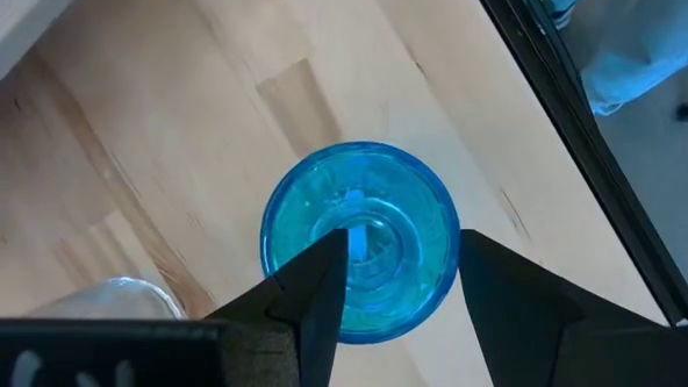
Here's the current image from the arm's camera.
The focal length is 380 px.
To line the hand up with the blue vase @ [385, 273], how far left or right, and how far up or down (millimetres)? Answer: left: 6 mm and down: 17 mm
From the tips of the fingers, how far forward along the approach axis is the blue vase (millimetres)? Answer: roughly 12 mm
